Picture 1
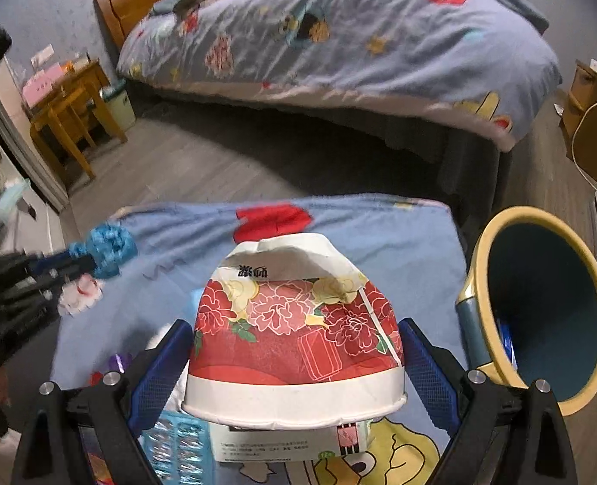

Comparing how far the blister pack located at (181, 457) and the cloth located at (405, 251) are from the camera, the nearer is the blister pack.
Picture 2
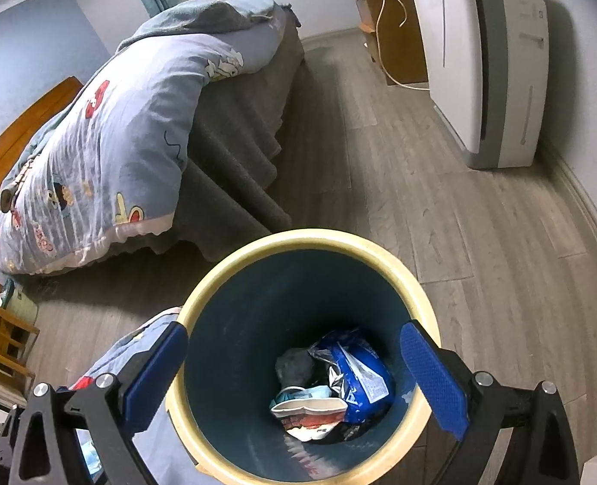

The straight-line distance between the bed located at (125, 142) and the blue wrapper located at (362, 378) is 0.423 m.
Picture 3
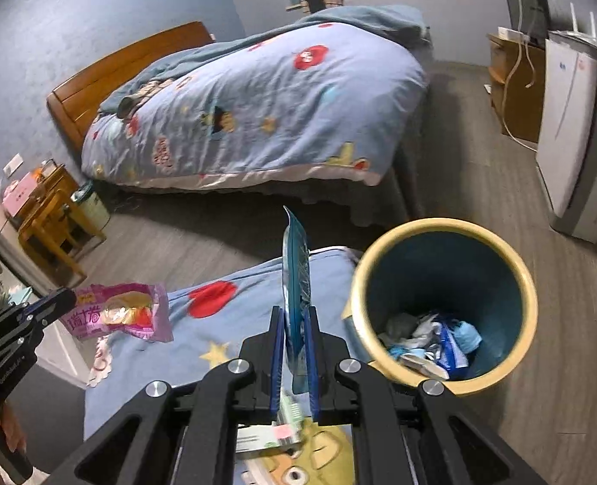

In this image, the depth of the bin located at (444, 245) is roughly 0.381 m.
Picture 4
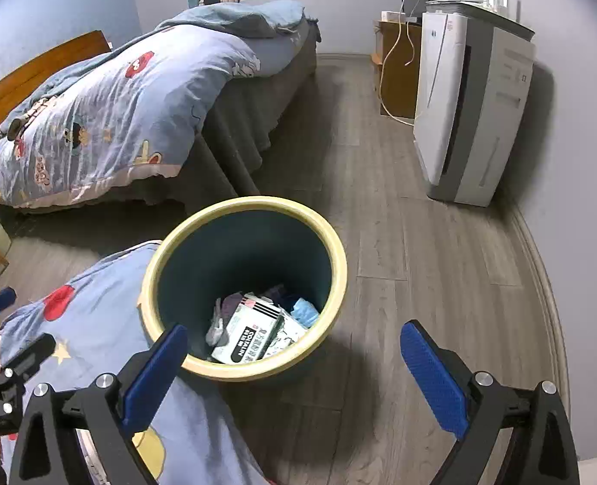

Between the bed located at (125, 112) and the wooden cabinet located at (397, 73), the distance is 1.121 m.
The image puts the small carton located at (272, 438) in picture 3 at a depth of 0.236 m.
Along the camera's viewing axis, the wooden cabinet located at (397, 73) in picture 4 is 0.985 m out.
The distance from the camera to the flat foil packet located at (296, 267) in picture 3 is 0.131 m.
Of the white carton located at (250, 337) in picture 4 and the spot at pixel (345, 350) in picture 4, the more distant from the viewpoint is the spot at pixel (345, 350) in picture 4.
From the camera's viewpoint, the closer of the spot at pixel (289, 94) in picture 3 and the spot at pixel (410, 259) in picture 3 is the spot at pixel (410, 259) in picture 3.
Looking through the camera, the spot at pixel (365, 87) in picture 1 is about 0.392 m away.
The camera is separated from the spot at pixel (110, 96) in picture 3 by 1.247 m.
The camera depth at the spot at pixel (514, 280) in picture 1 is 0.321 m.
